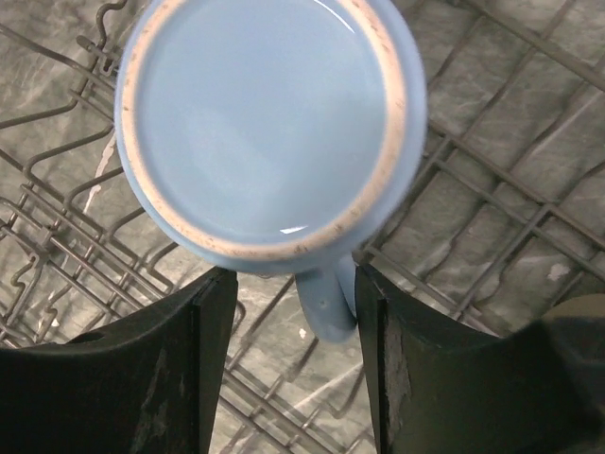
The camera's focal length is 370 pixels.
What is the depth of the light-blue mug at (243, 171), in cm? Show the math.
Real span: about 9.3 cm
Opposite edges: (125, 171), (415, 171)
Span in the image = 415 - 125 = 290 px
Distance from the camera = focal length * real span / span in the image = 370 * 9.3 / 290 = 11.9 cm
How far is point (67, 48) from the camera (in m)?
0.229
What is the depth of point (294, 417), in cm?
22.7
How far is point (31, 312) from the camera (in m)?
0.258
